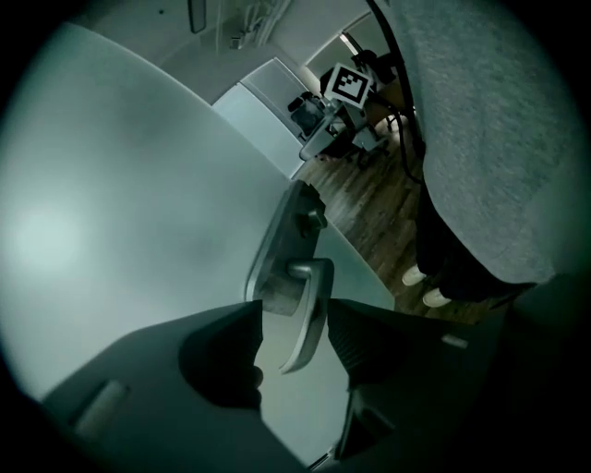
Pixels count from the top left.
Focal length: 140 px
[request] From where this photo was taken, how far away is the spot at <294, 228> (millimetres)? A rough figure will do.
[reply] ~172 millimeters.
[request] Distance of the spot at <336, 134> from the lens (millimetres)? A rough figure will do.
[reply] ~220 millimeters.
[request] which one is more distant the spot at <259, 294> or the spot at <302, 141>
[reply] The spot at <302, 141>.
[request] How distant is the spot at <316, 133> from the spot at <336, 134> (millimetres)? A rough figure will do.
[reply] ~38 millimeters.
